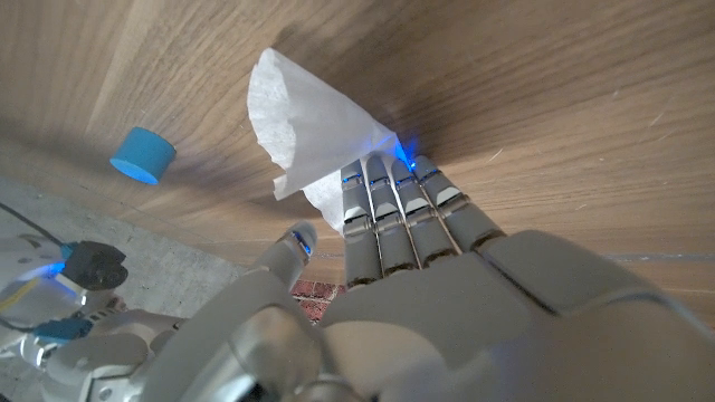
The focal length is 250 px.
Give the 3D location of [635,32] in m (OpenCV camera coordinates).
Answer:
(0.107, -0.061, 0.094)

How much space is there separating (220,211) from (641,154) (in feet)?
1.448

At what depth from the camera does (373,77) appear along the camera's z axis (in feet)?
0.425

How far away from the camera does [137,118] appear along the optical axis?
0.679 feet

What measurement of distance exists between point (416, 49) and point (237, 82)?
0.104 metres

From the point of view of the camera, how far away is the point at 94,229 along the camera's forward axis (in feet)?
1.936

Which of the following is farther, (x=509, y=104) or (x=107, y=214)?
(x=107, y=214)

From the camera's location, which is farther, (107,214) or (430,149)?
(107,214)

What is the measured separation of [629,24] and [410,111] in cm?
8.7

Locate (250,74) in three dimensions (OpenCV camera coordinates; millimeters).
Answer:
(-58, -70, 142)

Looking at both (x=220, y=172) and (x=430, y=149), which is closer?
(x=430, y=149)

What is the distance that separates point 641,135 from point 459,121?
0.090 meters

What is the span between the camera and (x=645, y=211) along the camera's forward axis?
176mm

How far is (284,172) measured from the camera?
0.234 meters

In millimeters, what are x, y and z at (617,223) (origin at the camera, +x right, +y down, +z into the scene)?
(208, 12, 195)

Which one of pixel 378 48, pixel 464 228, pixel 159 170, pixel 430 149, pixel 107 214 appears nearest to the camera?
pixel 464 228

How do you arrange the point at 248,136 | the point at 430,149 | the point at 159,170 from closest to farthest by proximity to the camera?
the point at 430,149, the point at 248,136, the point at 159,170

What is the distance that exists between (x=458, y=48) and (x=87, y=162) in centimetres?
44.5

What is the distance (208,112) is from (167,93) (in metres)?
0.027

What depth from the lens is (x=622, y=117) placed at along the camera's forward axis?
122 mm

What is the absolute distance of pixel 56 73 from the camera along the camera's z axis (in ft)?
0.587

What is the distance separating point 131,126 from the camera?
8.68 inches

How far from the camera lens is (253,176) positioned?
0.255 m
